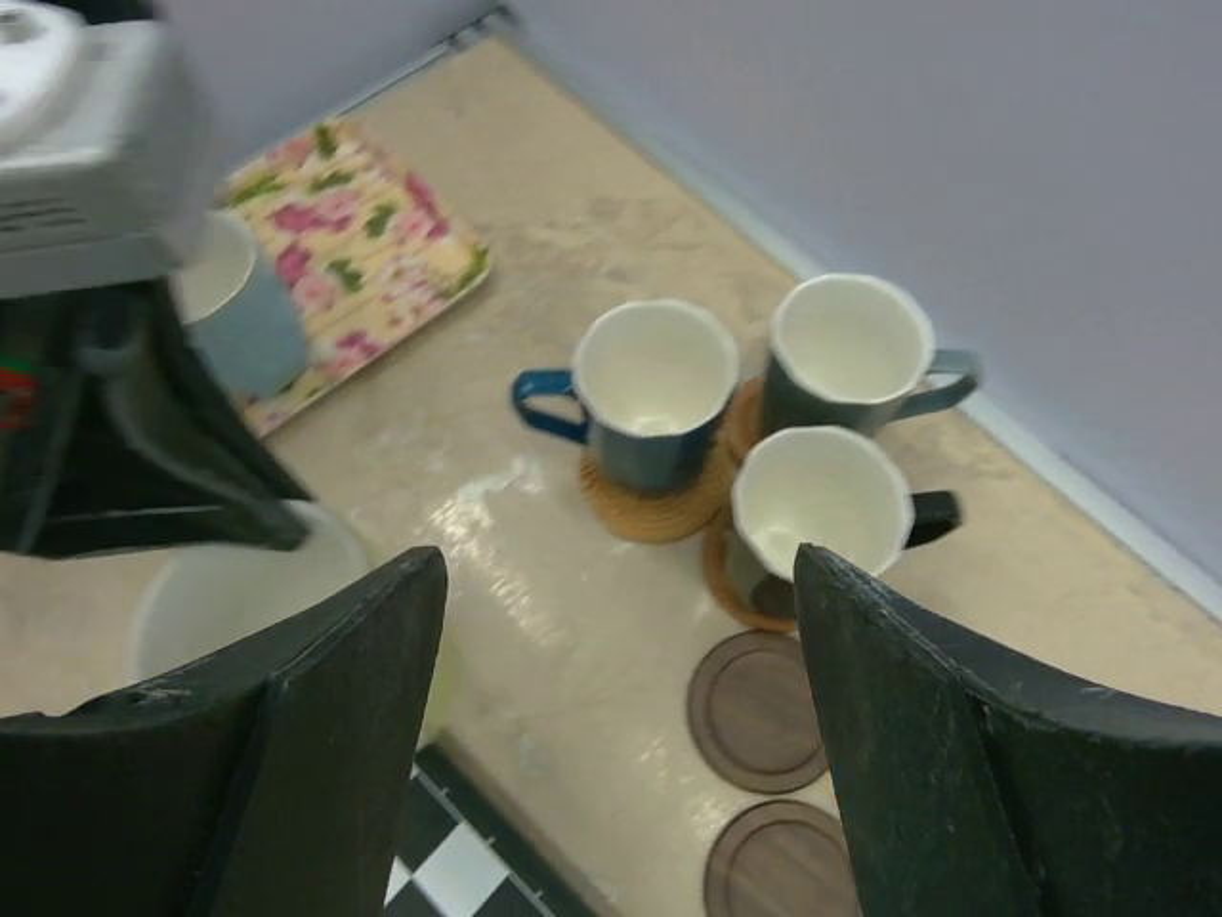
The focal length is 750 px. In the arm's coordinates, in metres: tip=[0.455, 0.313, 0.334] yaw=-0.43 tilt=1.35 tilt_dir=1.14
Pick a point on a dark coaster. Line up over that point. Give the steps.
Dark coaster: at (753, 717)
Where the gripper would land: (624, 751)
Error right in the image ≈ 0.073 m
Error up in the image ≈ 0.017 m
Image right, in the arm's axes = (cos(yaw), sin(yaw)) = (cos(-0.43), sin(-0.43)) = (0.909, -0.417)
Image up, in the arm's axes = (-sin(yaw), cos(yaw)) = (0.417, 0.909)
Move = error right × image right + error up × image up = 0.073 × (0.909, -0.417) + 0.017 × (0.417, 0.909) = (0.073, -0.015) m
Target = tip + move = (0.455, 0.313) + (0.073, -0.015) = (0.528, 0.298) m
Length of the move = √(0.073² + (-0.015)²) = 0.075 m
Lined up already (within 0.02 m)? 0.075 ≥ 0.02, so no
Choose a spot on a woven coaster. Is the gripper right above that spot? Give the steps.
Woven coaster: at (634, 516)
Where the gripper would land: (624, 751)
Error right in the image ≈ 0.005 m
Error up in the image ≈ 0.138 m
Image right, in the arm's axes = (cos(yaw), sin(yaw)) = (cos(-0.43), sin(-0.43)) = (0.909, -0.417)
Image up, in the arm's axes = (-sin(yaw), cos(yaw)) = (0.417, 0.909)
Move = error right × image right + error up × image up = 0.005 × (0.909, -0.417) + 0.138 × (0.417, 0.909) = (0.062, 0.123) m
Target = tip + move = (0.455, 0.313) + (0.062, 0.123) = (0.517, 0.436) m
Length of the move = √(0.062² + 0.123²) = 0.138 m
Lined up (within 0.02 m)? 0.138 ≥ 0.02, so no
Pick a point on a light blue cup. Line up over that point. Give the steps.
Light blue cup: at (239, 316)
Where the gripper would land: (624, 751)
Error right in the image ≈ -0.222 m
Error up in the image ≈ 0.220 m
Image right, in the arm's axes = (cos(yaw), sin(yaw)) = (cos(-0.43), sin(-0.43)) = (0.909, -0.417)
Image up, in the arm's axes = (-sin(yaw), cos(yaw)) = (0.417, 0.909)
Move = error right × image right + error up × image up = -0.222 × (0.909, -0.417) + 0.220 × (0.417, 0.909) = (-0.110, 0.293) m
Target = tip + move = (0.455, 0.313) + (-0.110, 0.293) = (0.345, 0.606) m
Length of the move = √((-0.110)² + 0.293²) = 0.313 m
Lined up already (within 0.02 m)? 0.313 ≥ 0.02, so no
